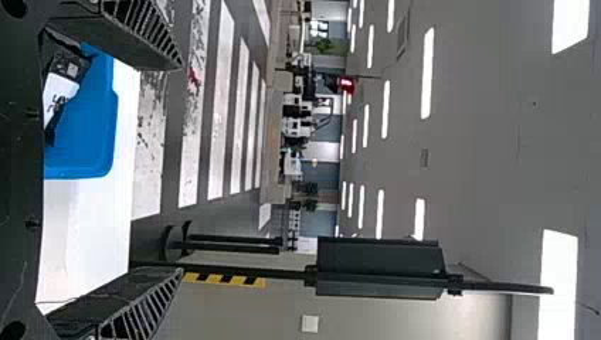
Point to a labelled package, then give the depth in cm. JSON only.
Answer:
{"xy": [68, 78], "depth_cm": 38.3}

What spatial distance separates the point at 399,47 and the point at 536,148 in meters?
4.016

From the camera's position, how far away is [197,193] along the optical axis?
283.3 cm

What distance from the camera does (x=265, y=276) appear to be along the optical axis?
159.2cm

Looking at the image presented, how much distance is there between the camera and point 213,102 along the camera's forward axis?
10.142ft

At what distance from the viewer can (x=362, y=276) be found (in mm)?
1570

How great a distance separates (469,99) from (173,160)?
276.2 cm

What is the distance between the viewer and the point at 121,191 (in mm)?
550

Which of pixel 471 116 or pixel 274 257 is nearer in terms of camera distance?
pixel 274 257

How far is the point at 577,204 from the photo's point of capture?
1727 mm

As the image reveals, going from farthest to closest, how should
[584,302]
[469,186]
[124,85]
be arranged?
[469,186] > [584,302] > [124,85]

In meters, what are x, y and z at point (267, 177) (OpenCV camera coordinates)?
(-0.697, 0.197, 6.323)

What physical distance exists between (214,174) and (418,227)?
275.1 centimetres

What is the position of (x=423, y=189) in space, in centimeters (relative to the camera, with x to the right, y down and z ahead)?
(161.5, 27.7, 405.4)

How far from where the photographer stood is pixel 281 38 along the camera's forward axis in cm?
701.9

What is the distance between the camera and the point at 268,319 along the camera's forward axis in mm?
2254

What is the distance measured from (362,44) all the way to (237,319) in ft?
29.324

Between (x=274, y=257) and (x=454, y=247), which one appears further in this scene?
(x=454, y=247)
